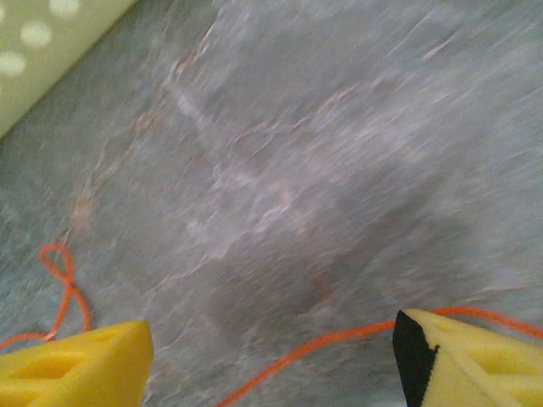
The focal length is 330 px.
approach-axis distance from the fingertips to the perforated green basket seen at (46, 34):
6 cm
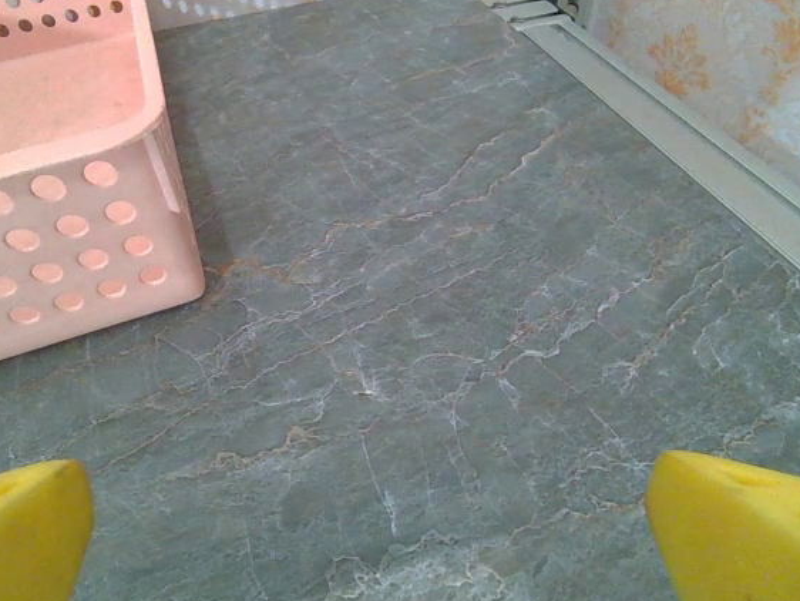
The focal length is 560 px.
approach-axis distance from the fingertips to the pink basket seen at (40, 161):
7 cm
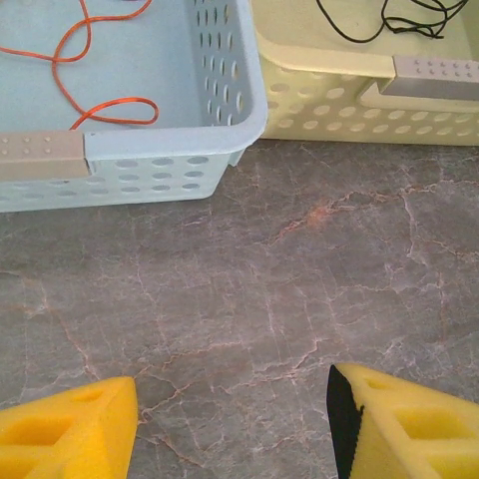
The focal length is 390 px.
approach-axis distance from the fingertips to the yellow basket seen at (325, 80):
12 cm
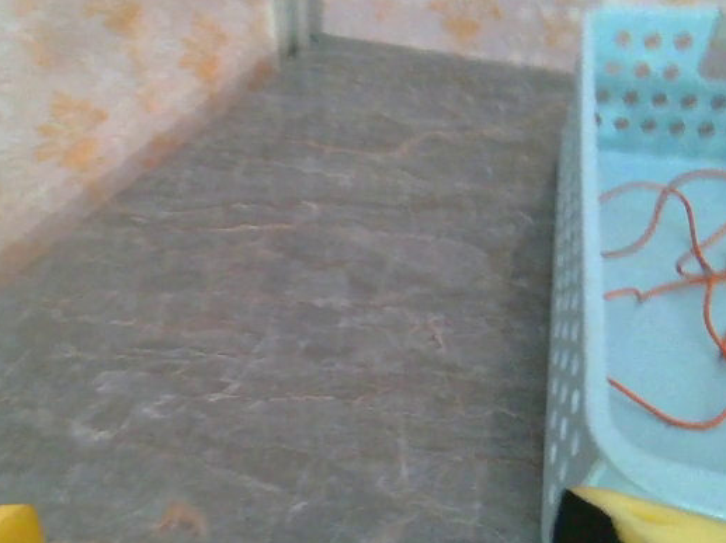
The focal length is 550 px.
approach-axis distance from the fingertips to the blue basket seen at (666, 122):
27 cm
